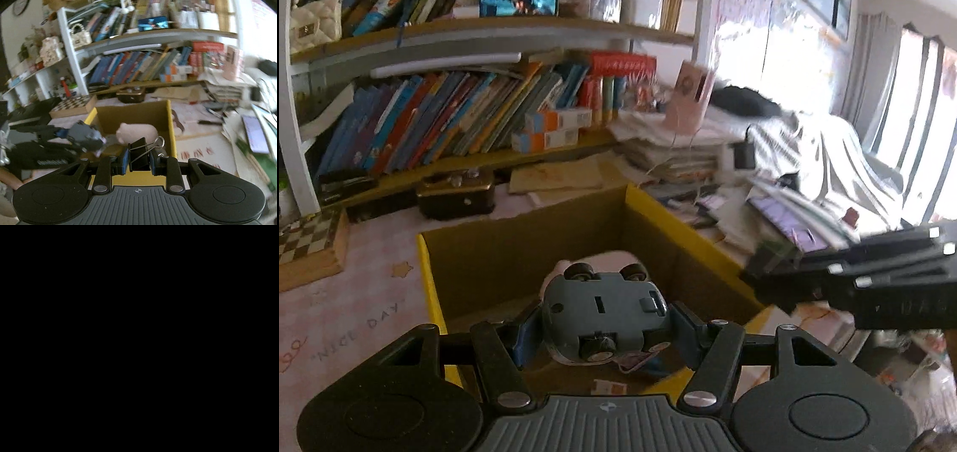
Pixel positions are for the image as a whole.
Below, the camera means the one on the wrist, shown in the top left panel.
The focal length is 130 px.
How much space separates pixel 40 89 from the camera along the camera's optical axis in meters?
0.819

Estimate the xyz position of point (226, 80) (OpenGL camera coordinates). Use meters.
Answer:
(0.403, 0.182, -0.483)

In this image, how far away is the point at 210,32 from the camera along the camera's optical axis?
47.2 cm

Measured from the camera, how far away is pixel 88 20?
0.509 m

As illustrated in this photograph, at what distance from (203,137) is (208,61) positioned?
0.477m

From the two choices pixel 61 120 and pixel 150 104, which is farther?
pixel 61 120

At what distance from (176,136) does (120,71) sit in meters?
0.516

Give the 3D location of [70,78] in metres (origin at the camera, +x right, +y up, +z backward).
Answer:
(-0.541, 0.330, -0.879)

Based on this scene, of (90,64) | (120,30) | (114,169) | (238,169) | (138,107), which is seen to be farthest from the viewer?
(90,64)

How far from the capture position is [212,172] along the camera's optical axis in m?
0.065

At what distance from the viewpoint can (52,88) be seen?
0.894 metres

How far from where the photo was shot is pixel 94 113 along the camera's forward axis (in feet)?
1.301

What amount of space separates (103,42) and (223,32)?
0.642m

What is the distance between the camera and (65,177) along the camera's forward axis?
6.0 centimetres

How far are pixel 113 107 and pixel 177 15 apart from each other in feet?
1.751

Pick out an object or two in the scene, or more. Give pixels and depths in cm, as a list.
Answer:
- black binder clip (139, 156): 12.4 cm
- pink plush (137, 132): 31.1 cm

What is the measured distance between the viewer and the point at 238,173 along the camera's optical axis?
0.238m

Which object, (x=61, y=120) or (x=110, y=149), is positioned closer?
(x=110, y=149)
